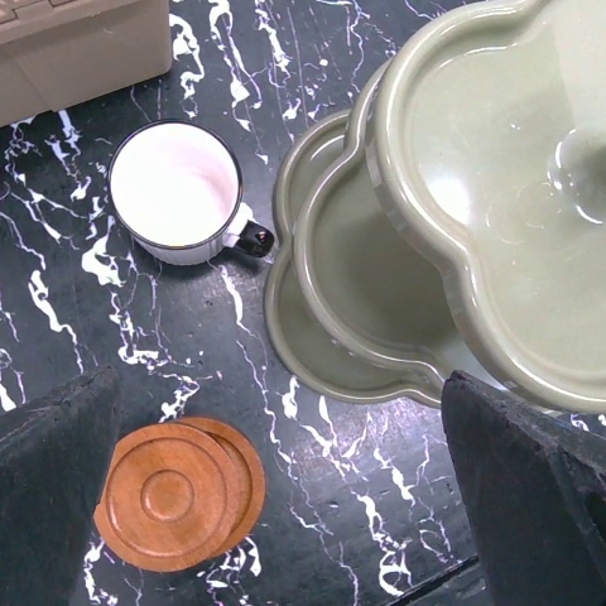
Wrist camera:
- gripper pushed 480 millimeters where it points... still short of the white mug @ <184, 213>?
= No.
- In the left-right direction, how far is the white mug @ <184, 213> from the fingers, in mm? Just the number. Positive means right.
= -66
